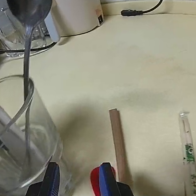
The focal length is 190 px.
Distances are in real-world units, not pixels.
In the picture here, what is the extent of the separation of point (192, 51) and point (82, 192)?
0.294 meters

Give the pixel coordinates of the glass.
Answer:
(6, 144)

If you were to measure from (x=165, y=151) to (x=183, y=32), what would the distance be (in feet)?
1.016

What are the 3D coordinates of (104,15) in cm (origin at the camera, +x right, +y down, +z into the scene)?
(2.5, -27.1, 58.3)

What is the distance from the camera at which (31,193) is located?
79mm

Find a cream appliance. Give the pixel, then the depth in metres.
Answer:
(76, 0), 0.433 metres

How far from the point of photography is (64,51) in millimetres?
438

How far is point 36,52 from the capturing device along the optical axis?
48.8 cm

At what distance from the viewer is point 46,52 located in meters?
0.471

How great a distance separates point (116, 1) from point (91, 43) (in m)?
0.220

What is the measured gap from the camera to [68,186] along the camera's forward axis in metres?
0.167

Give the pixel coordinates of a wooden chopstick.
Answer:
(118, 141)

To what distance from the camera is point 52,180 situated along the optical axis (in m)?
0.093

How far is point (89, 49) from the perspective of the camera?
409mm

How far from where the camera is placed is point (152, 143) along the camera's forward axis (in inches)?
7.33

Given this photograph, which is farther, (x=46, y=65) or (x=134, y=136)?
(x=46, y=65)

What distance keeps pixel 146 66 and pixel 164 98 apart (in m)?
0.084

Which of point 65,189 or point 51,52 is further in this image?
point 51,52

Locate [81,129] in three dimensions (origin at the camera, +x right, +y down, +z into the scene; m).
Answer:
(-0.020, 0.038, 0.228)

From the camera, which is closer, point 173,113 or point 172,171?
point 172,171
